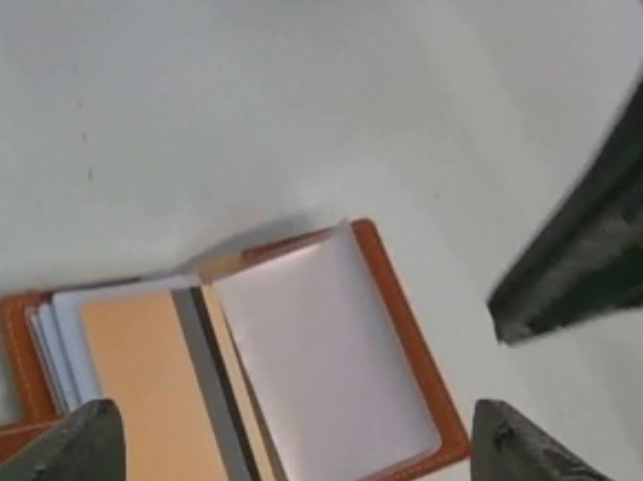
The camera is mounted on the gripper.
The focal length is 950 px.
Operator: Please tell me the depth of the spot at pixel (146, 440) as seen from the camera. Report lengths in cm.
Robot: Approx. 31.1 cm
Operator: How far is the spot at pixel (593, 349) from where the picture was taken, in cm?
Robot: Approx. 48.8 cm
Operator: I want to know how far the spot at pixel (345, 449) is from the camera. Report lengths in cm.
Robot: Approx. 34.6 cm
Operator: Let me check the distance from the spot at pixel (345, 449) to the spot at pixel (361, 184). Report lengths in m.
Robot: Approx. 0.141 m
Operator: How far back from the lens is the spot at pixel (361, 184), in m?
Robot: Approx. 0.442 m
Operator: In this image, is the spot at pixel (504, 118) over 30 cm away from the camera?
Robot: Yes
